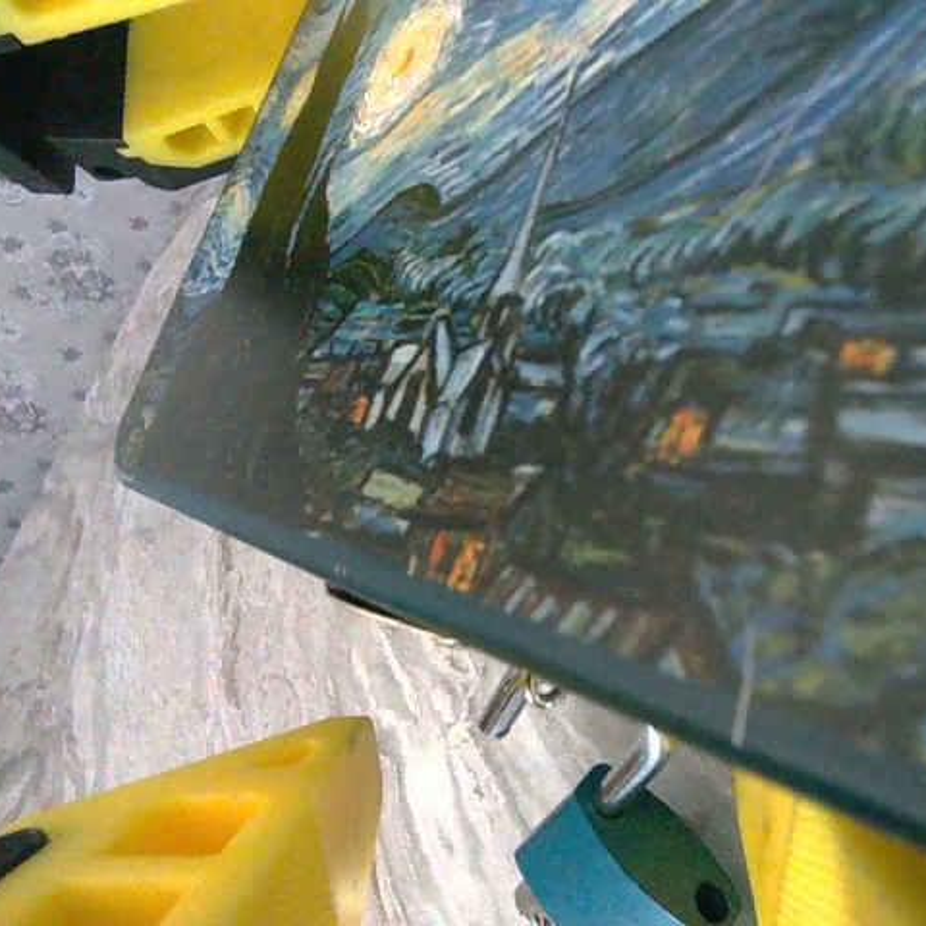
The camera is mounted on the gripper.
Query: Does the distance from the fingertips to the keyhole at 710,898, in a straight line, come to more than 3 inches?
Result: no
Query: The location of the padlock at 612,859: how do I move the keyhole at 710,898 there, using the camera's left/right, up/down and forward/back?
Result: left: 0.5 inches, up: 0.3 inches, back: 0.2 inches
